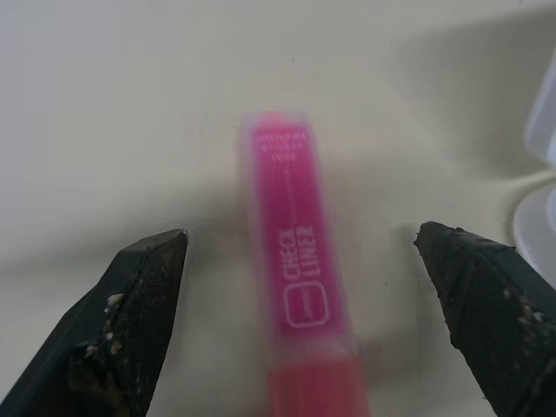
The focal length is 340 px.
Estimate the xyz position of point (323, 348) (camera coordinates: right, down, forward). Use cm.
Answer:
(1.3, 3.8, 9.3)

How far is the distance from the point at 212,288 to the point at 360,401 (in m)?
0.051

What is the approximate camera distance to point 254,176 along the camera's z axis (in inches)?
4.30

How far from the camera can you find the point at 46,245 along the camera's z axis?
0.100 metres

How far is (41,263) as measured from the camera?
0.098m

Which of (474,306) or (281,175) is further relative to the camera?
(281,175)

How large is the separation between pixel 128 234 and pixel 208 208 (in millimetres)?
26

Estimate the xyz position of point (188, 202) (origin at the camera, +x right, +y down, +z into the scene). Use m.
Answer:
(-0.028, -0.002, 0.107)

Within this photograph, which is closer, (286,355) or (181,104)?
(286,355)

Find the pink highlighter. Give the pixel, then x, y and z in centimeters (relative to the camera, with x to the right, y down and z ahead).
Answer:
(295, 277), at (0.5, 1.9, 9.8)

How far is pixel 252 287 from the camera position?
9.9 centimetres

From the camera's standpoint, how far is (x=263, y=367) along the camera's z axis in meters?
0.092

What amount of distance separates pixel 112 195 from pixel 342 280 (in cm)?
7.6

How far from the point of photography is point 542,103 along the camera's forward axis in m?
0.098

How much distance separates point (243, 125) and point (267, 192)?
2.6cm

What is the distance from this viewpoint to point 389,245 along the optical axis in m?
0.109

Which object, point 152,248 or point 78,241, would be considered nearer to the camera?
point 152,248

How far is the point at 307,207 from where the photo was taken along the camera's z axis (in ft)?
0.348
